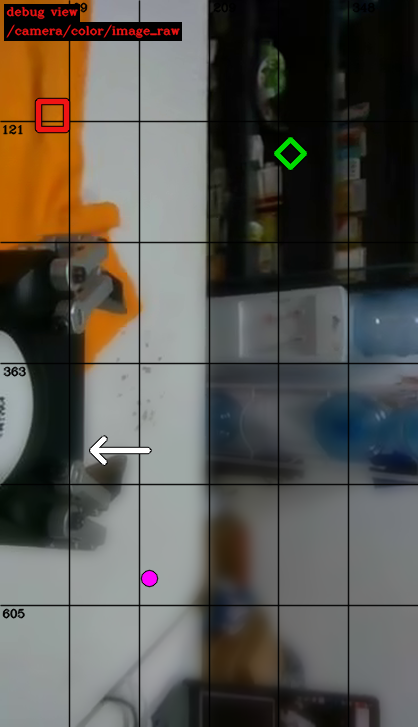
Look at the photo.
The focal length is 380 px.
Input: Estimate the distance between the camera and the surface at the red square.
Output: around 32.6cm
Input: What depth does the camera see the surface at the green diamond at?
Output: around 185.5cm
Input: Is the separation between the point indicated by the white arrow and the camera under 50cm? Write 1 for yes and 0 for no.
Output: 1
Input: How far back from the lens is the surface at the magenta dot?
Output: around 44.7cm
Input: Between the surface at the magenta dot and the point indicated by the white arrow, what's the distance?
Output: around 19.3cm
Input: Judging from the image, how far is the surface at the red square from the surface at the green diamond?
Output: around 183.0cm
